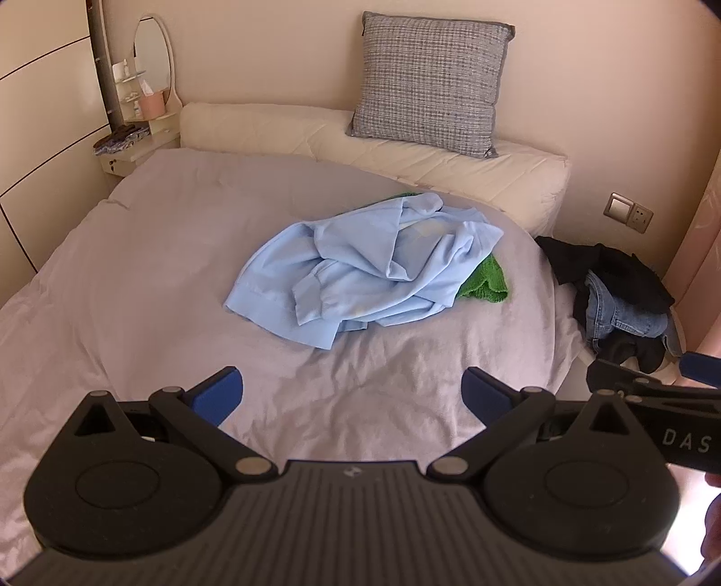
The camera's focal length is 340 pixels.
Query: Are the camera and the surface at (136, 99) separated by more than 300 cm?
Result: no
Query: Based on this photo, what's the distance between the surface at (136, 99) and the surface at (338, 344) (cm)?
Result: 167.3 cm
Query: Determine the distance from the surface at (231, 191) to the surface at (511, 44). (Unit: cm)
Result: 85.0 cm
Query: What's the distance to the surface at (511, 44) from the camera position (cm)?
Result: 60.2 cm
